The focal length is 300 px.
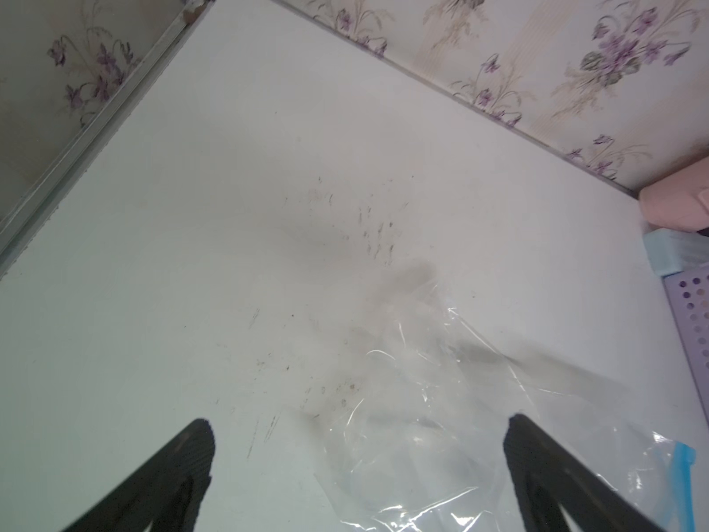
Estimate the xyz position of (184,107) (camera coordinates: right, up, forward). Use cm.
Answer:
(-18.2, 15.9, 32.2)

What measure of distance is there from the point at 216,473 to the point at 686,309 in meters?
0.605

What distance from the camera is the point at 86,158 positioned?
303mm

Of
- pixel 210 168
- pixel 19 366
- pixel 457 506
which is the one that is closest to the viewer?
pixel 19 366

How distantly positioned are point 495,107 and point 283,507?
1.799 ft

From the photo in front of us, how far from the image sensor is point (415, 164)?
38.3 centimetres

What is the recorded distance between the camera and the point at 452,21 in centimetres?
38.4

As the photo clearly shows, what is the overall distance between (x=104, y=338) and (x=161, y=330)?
0.040m

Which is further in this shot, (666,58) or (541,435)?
(666,58)

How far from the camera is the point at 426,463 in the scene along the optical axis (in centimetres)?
27.8

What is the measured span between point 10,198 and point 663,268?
78.2cm

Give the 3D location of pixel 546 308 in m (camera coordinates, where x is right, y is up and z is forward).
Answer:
(0.240, -0.049, 0.367)

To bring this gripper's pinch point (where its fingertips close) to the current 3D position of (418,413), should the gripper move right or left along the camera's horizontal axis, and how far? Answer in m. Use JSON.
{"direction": "right", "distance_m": 0.060}

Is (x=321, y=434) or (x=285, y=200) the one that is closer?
(x=321, y=434)

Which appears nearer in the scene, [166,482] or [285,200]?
[166,482]

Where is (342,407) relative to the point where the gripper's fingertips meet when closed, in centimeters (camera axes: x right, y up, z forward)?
(-1.3, -7.1, 17.8)

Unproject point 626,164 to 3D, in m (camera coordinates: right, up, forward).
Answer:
(0.458, 0.160, 0.488)

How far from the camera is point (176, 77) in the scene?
1.082 ft

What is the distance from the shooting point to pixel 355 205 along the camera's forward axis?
341 mm

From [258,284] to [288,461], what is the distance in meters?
0.145

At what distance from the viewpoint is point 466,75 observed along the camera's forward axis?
43.5cm

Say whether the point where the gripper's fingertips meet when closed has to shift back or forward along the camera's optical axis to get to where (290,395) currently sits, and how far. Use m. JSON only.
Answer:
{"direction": "forward", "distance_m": 0.170}

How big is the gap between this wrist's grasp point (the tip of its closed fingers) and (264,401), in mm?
191

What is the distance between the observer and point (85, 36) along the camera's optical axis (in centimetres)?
29.4

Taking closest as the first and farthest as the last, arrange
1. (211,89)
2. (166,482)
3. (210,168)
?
(166,482)
(210,168)
(211,89)

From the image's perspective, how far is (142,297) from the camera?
26.0 cm

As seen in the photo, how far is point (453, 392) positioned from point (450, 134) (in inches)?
12.49
